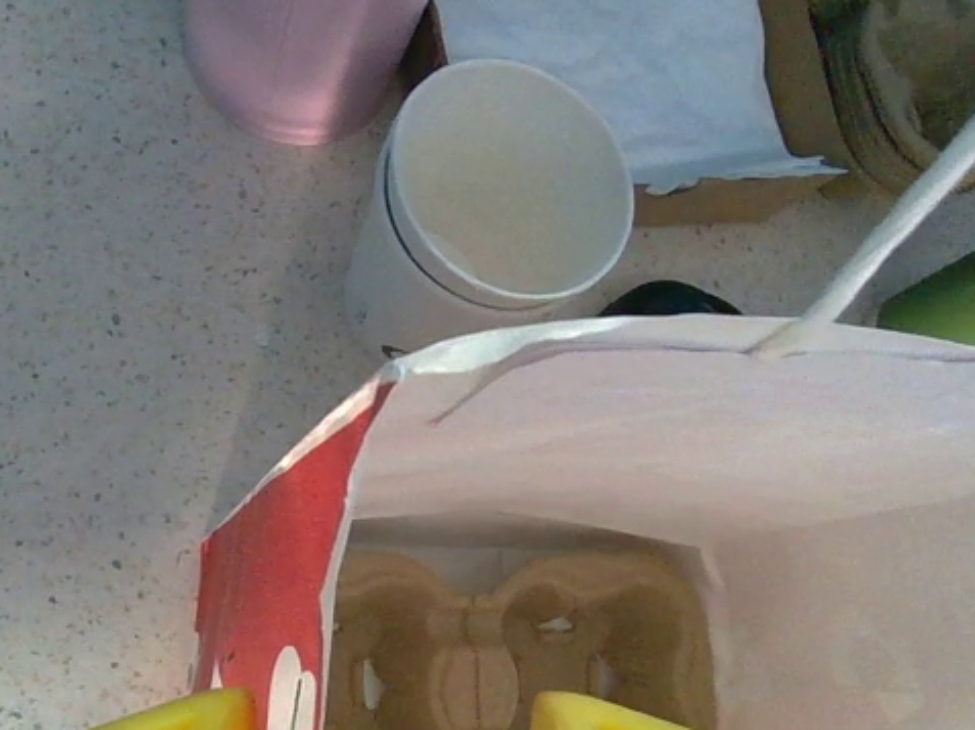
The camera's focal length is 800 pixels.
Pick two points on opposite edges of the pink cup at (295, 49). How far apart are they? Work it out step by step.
True size ~ 10.0 cm
Opposite edges: (187, 49), (403, 49)
Size in the image = 403 - 187 = 216 px
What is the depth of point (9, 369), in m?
0.329
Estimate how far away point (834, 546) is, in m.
0.273
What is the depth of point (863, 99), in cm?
40.8
